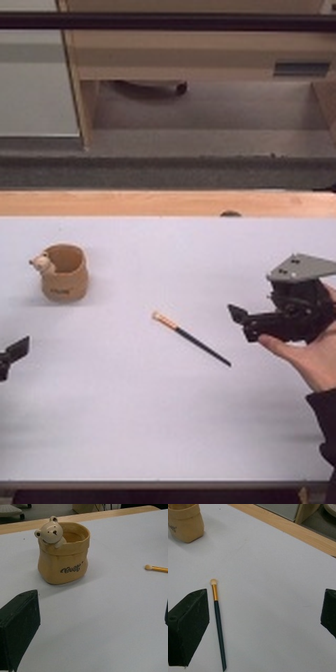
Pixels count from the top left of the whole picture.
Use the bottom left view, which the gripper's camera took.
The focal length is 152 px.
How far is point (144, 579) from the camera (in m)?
0.292
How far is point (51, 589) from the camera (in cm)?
25.1
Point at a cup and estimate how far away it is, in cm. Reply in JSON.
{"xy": [64, 556], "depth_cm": 22.0}
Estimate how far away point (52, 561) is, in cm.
22.3
